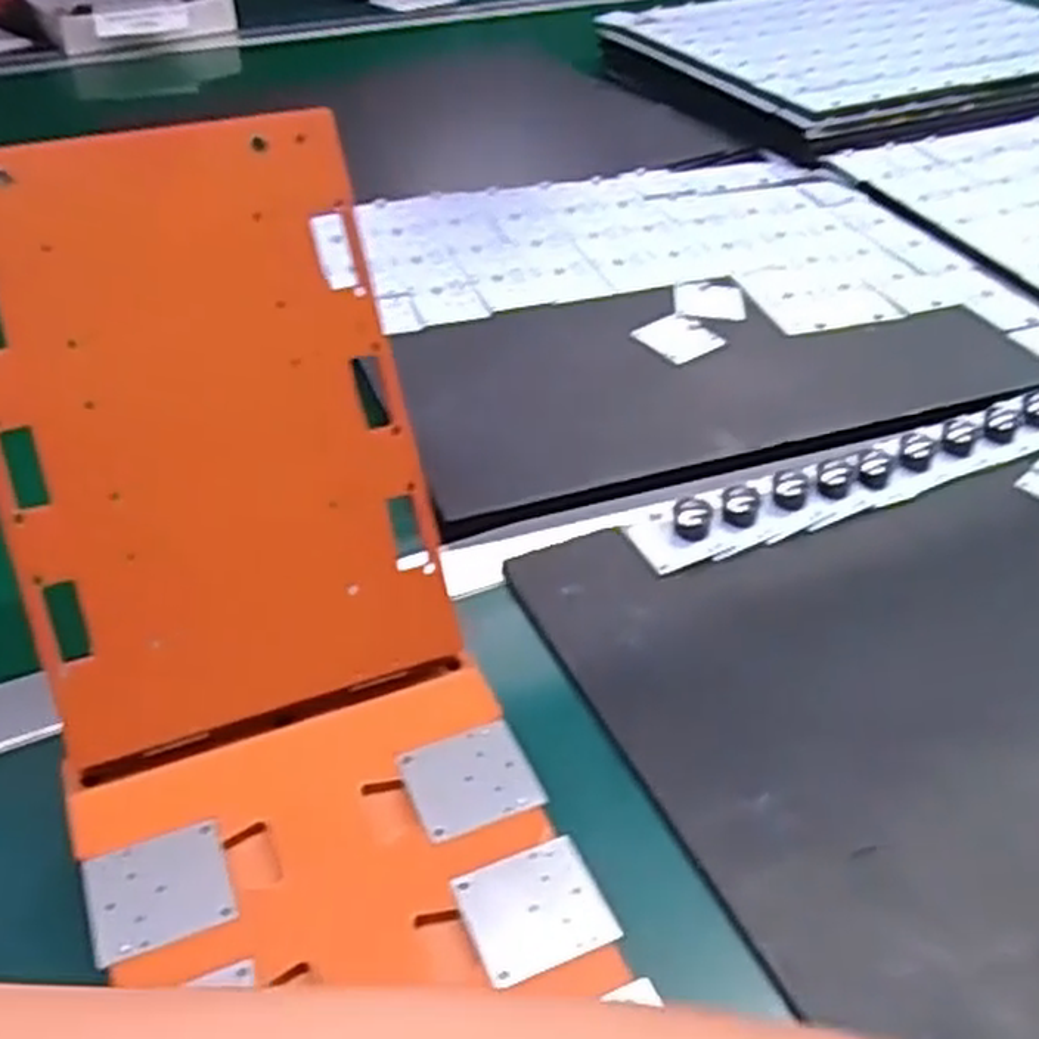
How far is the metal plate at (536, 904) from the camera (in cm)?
37.4
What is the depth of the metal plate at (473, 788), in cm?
41.8
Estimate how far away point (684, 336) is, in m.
0.71
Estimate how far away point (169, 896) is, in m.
0.38
